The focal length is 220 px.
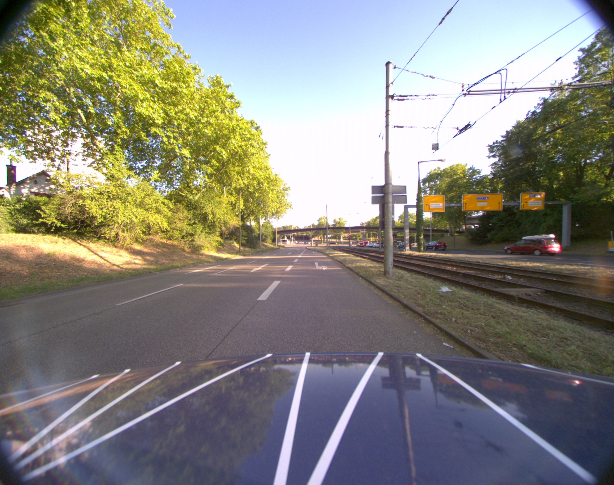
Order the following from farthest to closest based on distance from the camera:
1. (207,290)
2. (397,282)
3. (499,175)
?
(499,175), (207,290), (397,282)

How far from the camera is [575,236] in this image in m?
26.0

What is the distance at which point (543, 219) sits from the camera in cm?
3002

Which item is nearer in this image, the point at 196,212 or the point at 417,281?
the point at 417,281

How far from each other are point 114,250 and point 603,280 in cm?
2561

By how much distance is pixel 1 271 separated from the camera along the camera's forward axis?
8.94 meters

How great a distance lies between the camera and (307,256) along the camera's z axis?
25.3 meters

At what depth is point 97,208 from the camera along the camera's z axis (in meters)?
13.2

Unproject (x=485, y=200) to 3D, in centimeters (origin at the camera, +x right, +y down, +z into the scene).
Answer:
(2093, -521, 2554)

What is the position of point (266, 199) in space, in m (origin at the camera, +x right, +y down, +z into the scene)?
(-8.09, -9.00, 42.27)

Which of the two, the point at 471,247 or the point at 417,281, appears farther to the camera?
the point at 471,247

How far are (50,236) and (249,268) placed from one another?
12.8m

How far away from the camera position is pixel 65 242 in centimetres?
1362

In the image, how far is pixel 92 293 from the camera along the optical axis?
8.29 metres

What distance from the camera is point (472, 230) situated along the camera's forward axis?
138 ft

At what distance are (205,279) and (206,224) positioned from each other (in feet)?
61.1

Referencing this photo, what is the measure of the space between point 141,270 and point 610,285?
21.0 meters

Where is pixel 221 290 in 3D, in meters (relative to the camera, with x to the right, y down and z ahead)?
(-3.20, 1.69, 7.91)

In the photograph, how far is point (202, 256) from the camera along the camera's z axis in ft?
74.9

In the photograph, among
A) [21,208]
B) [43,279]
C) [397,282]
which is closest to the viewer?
[397,282]

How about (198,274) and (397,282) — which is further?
(198,274)

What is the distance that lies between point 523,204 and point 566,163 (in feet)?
17.7

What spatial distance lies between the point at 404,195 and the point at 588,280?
24.8 ft
